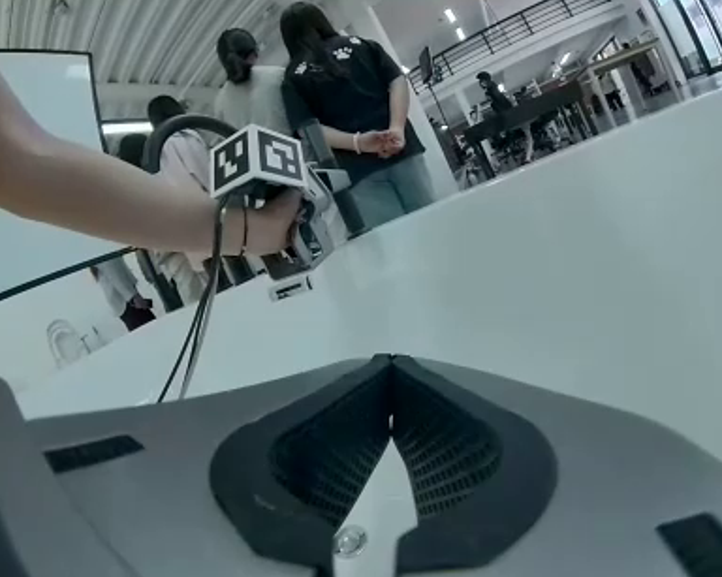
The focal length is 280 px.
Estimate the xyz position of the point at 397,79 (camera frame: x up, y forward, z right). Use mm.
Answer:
(751, 838, 123)

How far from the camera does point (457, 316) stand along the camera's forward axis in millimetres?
359

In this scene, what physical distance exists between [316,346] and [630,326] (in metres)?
0.454

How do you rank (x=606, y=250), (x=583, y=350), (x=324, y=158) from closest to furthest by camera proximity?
1. (x=606, y=250)
2. (x=583, y=350)
3. (x=324, y=158)

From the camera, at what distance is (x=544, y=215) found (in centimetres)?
26.9

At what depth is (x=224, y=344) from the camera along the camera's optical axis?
64.0cm

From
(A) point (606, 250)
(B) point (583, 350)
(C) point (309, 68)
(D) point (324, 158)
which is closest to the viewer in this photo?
(A) point (606, 250)

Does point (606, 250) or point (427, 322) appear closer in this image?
point (606, 250)

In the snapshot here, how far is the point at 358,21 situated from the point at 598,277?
126.18 inches

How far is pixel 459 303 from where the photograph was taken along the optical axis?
1.156ft

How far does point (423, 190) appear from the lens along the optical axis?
1027 millimetres

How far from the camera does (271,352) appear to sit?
559 mm

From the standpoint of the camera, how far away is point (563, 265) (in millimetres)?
277

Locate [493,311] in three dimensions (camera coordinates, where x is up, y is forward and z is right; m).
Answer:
(-0.033, 0.335, 0.163)

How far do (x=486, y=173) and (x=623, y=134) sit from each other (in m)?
2.217

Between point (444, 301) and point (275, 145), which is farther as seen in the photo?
point (444, 301)

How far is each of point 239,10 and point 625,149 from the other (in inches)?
125.13

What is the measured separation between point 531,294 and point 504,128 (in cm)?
203.2

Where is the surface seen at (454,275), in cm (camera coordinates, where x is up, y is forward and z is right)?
(1.4, 34.4, 11.6)

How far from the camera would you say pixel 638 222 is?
0.720ft

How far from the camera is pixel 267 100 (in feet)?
2.995

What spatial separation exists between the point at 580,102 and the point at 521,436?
7.944 feet

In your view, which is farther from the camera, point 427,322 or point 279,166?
point 427,322
